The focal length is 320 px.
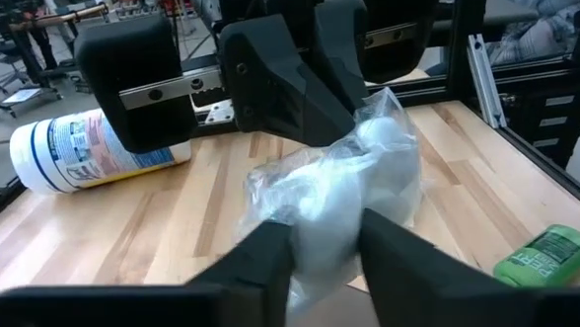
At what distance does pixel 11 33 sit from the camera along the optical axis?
3430mm

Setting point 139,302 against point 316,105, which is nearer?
point 139,302

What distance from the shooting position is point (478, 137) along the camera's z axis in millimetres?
438

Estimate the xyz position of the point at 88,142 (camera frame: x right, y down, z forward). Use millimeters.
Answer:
(-267, -28, 426)

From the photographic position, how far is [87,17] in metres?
4.15

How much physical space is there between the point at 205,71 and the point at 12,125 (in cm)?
406.1

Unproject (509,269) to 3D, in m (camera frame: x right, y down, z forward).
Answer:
(0.171, 0.082, 0.243)

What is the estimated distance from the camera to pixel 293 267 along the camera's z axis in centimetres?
9.6

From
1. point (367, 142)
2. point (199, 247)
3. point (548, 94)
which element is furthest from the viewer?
point (548, 94)

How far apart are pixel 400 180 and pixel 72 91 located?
4647 millimetres

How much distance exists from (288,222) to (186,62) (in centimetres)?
11.4

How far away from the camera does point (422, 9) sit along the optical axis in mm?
186

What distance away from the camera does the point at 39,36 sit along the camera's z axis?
3.67 m

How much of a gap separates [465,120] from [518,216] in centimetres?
21.3

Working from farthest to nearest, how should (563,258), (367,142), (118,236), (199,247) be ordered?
(118,236) > (199,247) > (563,258) > (367,142)

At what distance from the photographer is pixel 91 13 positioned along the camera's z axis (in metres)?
4.20

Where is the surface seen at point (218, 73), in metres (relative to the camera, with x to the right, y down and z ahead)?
(-0.036, -0.045, 0.160)

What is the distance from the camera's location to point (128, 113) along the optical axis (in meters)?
0.15

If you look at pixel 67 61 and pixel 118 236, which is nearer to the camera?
pixel 118 236

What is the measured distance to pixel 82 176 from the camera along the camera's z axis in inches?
17.28

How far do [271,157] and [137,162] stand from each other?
0.619 feet

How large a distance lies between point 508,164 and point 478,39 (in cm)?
21.9

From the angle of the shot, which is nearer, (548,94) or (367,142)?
(367,142)
